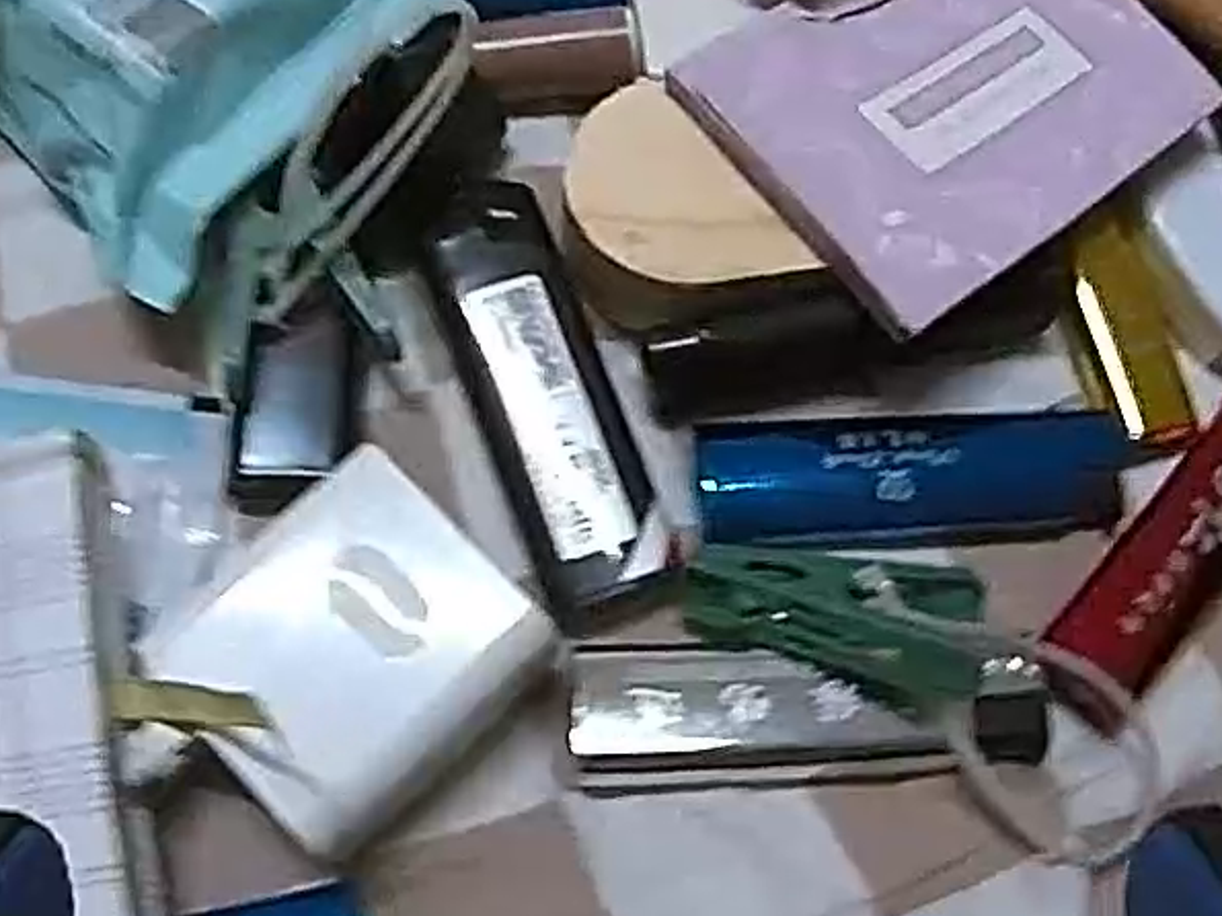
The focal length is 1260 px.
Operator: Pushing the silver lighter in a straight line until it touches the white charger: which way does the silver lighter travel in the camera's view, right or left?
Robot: Left.
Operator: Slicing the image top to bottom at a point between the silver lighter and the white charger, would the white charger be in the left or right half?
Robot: Left.
